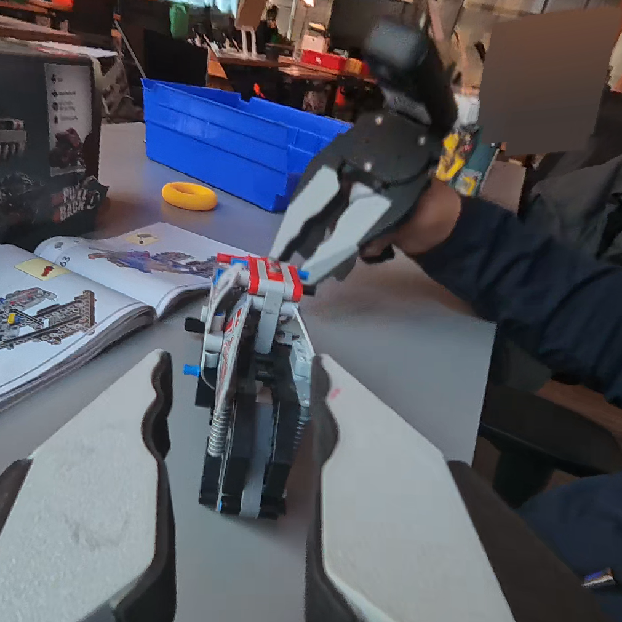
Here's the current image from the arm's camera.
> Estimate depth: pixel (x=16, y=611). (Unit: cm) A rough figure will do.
Around 6cm
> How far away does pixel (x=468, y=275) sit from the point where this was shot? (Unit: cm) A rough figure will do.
Around 49cm
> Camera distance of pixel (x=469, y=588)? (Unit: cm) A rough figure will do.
Around 7cm
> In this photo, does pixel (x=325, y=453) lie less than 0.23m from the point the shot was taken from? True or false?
True
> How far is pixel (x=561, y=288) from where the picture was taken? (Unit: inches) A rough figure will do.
Around 19in
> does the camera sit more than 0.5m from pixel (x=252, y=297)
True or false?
False
